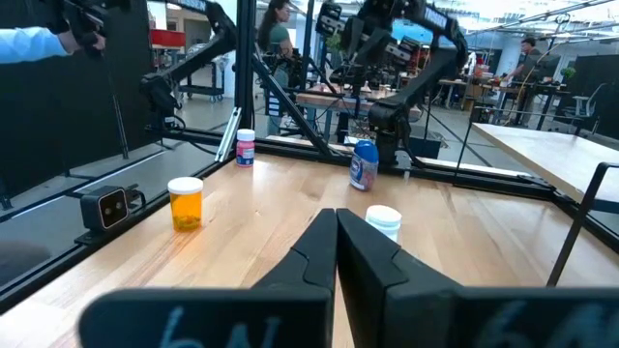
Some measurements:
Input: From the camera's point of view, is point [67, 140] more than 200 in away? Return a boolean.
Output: False
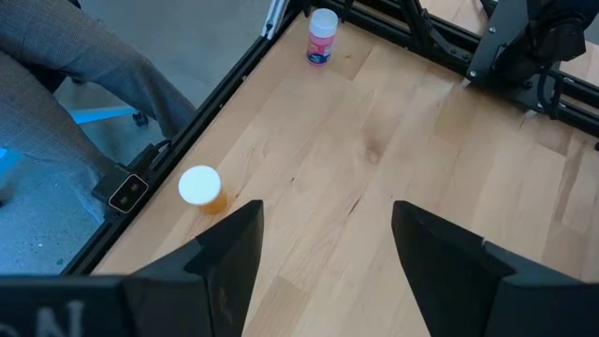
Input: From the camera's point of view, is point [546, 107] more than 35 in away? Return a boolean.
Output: False
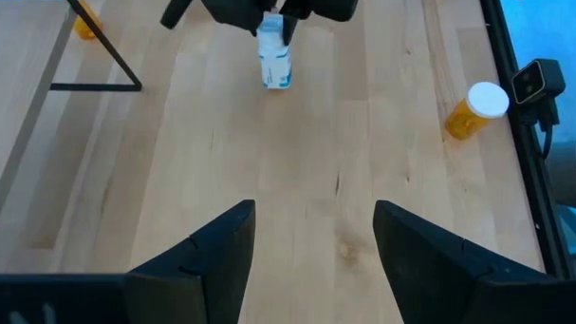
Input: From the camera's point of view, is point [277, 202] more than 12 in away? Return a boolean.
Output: True
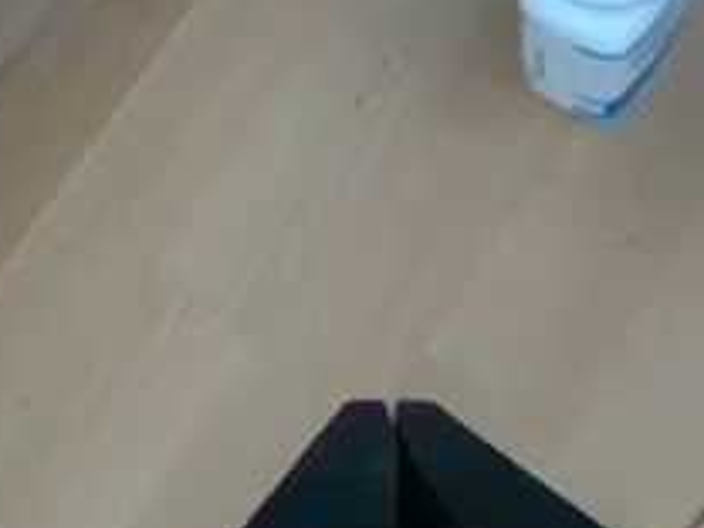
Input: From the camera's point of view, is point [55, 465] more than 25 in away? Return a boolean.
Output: False
